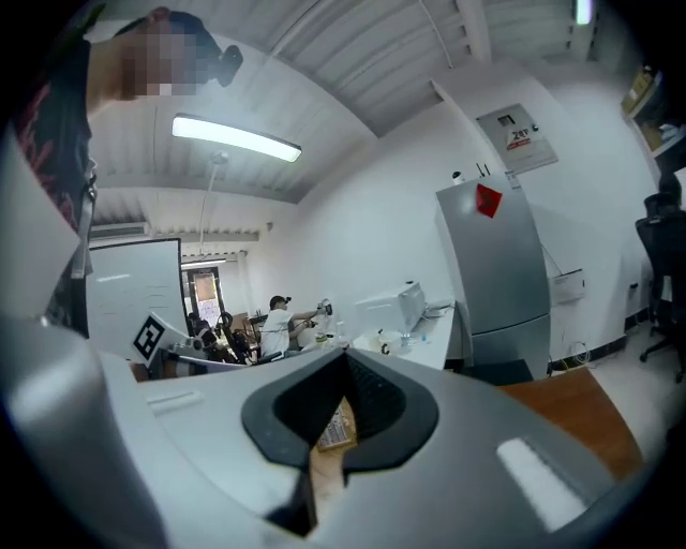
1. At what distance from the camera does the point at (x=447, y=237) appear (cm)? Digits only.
90.1
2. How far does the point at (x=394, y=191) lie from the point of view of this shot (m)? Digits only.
1.596
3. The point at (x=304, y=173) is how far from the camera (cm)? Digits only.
226.6
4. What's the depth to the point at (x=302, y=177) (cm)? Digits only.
235.4
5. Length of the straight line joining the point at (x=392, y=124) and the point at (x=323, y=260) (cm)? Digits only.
201.2
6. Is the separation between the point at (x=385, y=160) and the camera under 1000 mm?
nope
